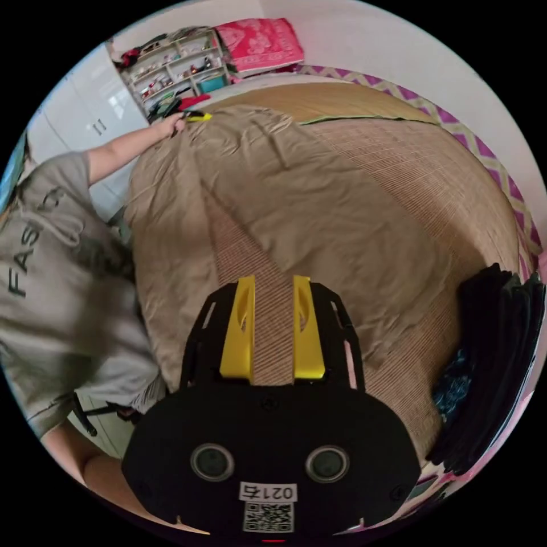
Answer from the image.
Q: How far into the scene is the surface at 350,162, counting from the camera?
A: Around 42.4 centimeters
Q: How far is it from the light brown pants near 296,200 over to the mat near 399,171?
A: Around 43.7 centimeters
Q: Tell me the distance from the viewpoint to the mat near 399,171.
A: Around 40.5 centimeters
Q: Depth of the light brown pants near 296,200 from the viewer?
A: Around 39.5 centimeters
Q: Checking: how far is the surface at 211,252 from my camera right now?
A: Around 39.1 centimeters
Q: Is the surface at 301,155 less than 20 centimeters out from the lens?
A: Nope
